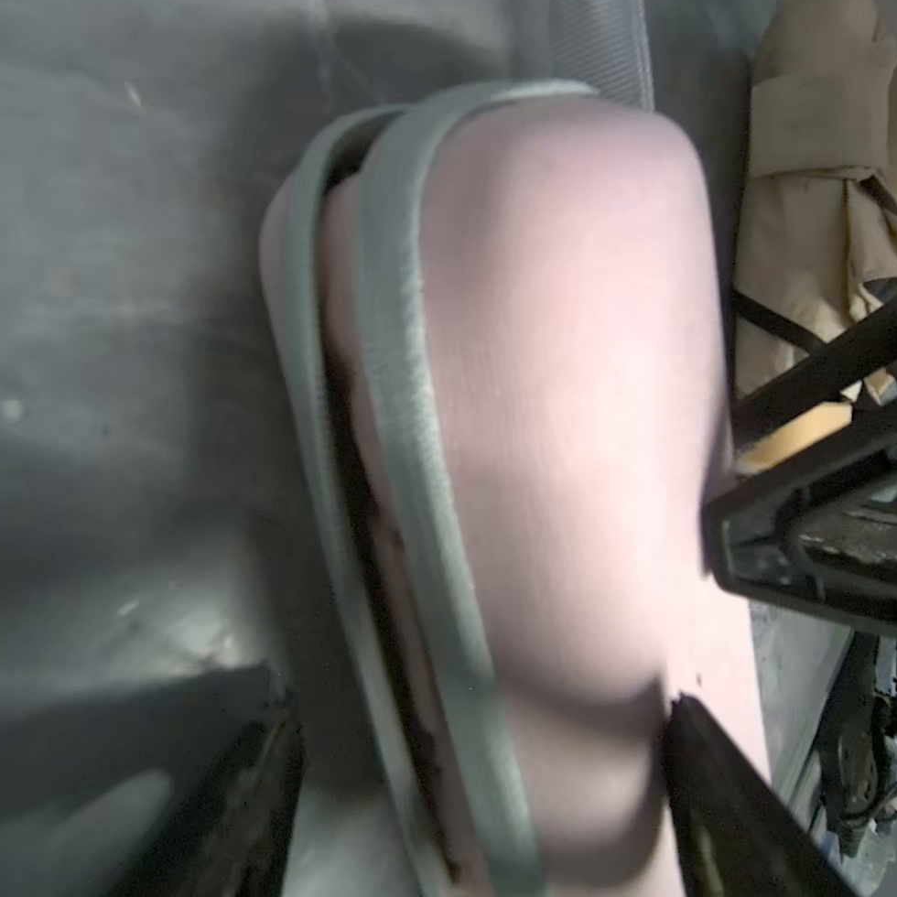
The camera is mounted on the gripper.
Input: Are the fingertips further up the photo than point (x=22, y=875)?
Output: Yes.
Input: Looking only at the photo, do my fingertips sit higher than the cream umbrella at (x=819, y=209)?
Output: No.
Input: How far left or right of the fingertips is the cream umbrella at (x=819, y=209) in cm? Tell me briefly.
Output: Close to 11.2 centimetres right.
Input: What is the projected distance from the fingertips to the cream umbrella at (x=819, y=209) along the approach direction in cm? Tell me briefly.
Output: 14.9 centimetres forward.
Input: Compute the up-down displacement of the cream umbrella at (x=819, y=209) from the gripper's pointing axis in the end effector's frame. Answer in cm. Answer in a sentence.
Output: Jog 4.3 centimetres up.
